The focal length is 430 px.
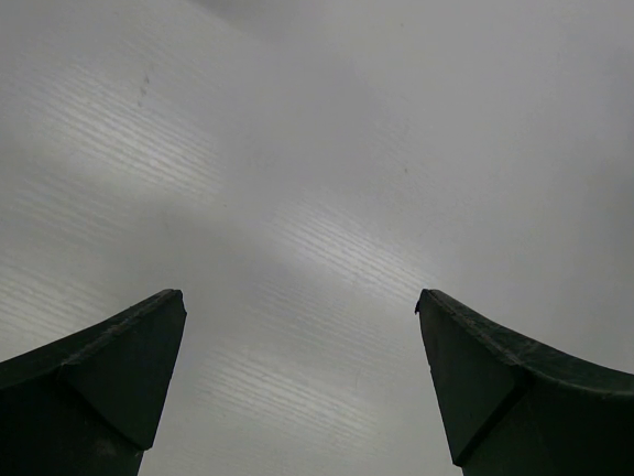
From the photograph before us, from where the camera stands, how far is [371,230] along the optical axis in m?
0.309

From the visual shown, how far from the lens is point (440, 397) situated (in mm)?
127

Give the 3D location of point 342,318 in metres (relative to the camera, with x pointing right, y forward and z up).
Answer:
(0.018, 0.307, -0.058)

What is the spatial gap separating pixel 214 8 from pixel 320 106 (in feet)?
0.284

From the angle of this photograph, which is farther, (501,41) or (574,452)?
(501,41)

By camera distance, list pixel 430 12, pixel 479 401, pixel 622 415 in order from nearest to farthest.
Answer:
pixel 622 415 → pixel 479 401 → pixel 430 12

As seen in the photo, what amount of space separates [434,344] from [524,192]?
0.869 feet

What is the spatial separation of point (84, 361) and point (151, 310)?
3.6 centimetres

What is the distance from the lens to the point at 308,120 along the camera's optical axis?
28.7 centimetres

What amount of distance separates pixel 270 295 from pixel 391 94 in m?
0.164

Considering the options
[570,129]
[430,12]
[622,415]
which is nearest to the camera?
[622,415]

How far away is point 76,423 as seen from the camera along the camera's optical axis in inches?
3.27

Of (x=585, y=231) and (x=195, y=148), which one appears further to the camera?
(x=585, y=231)

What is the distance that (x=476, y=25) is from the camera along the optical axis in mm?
324

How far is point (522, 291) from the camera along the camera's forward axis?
360 millimetres

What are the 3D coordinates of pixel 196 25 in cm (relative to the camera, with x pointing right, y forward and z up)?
(-7.2, 25.9, 12.6)

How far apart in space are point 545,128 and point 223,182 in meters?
0.265

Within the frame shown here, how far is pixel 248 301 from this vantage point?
282mm

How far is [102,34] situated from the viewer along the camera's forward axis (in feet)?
0.798

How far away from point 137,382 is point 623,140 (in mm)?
441

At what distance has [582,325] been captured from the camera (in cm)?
38.8

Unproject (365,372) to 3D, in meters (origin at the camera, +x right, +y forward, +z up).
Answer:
(0.036, 0.317, -0.100)
